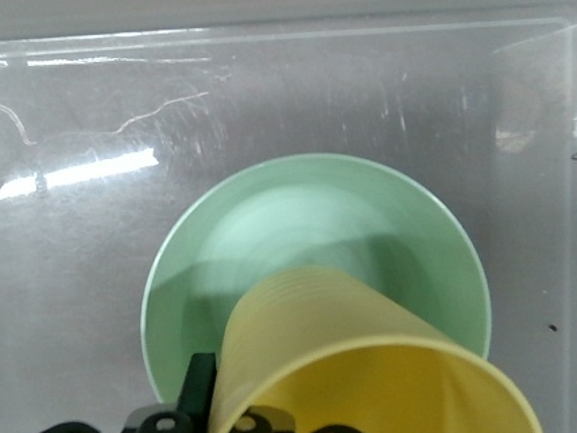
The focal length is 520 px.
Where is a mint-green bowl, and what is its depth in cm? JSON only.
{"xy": [344, 212], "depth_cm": 22.0}
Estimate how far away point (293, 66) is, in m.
0.215
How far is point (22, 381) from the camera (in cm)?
22.9
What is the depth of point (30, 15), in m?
0.182
